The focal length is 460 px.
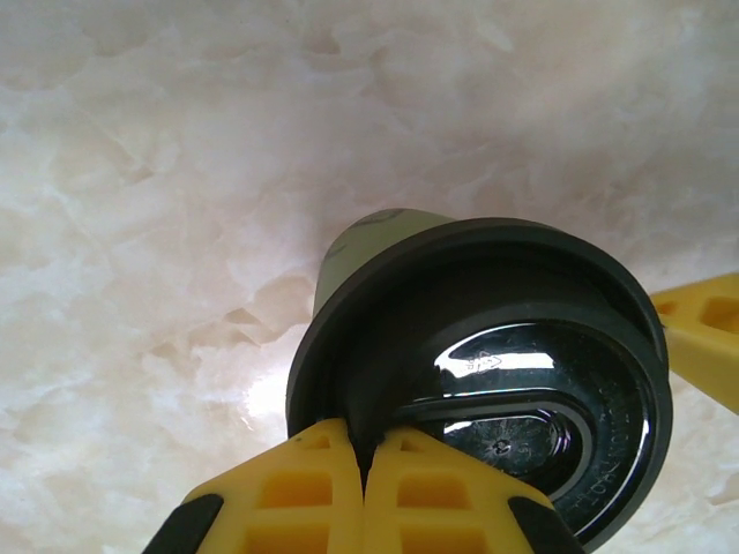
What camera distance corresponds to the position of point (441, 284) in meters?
0.085

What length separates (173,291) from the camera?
0.192 metres

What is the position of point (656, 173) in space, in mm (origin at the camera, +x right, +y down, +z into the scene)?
(135, -49, 207)

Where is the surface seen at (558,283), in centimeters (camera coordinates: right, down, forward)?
(3.7, 0.0, 8.6)

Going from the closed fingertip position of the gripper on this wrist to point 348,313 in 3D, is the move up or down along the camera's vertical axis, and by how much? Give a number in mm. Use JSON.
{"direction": "up", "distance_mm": 28}

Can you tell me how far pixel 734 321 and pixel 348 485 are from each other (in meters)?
0.128

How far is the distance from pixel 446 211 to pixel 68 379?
0.595 ft

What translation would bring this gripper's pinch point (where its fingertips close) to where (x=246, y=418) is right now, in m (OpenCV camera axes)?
(-0.056, 0.031, 0.123)

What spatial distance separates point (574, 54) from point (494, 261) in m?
0.145

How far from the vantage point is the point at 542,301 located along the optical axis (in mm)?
79

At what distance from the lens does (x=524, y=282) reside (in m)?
0.083

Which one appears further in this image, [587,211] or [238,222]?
[587,211]

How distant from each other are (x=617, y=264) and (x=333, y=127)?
0.123 m

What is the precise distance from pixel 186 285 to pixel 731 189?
256 millimetres

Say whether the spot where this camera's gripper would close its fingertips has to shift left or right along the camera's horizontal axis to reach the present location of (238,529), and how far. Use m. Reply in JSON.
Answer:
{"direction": "left", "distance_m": 0.016}

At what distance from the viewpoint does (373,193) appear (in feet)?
0.628

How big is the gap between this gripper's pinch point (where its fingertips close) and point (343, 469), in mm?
23

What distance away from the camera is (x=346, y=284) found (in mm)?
88

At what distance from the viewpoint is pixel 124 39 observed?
16.1 cm

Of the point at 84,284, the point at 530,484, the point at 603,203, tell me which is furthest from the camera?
the point at 603,203

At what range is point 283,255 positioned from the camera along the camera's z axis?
0.194 metres

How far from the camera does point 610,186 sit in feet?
0.674

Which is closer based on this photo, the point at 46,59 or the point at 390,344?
the point at 390,344

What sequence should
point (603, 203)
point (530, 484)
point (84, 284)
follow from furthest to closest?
point (603, 203), point (84, 284), point (530, 484)

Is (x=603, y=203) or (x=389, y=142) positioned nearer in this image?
(x=389, y=142)

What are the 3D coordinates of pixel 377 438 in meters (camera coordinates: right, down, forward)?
(0.003, 0.028, 0.082)
